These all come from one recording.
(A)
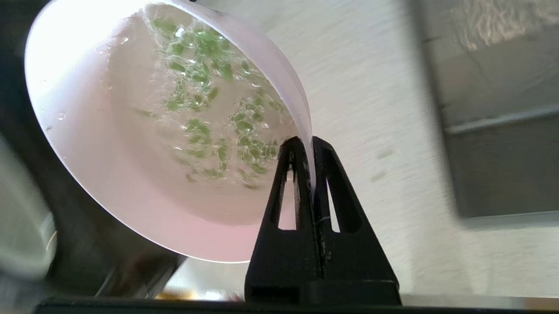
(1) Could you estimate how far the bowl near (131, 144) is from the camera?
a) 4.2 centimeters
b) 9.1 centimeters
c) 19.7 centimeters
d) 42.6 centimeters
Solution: c)
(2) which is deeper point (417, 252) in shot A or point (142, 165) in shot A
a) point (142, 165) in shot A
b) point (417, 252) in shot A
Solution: b)
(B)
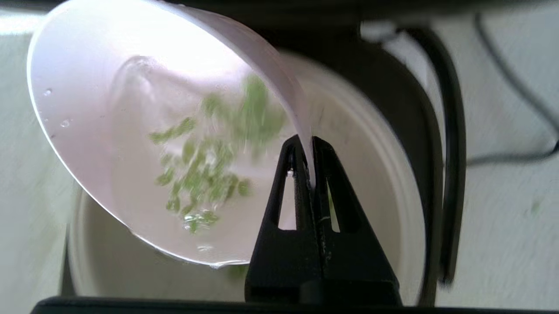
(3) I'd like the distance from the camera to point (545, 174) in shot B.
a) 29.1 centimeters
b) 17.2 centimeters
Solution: a)
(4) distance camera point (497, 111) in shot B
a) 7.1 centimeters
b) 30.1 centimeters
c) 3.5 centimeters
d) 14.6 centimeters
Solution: b)
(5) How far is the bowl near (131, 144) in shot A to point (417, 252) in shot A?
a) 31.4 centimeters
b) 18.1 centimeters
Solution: a)
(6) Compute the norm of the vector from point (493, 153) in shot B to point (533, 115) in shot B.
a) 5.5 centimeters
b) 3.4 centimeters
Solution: a)
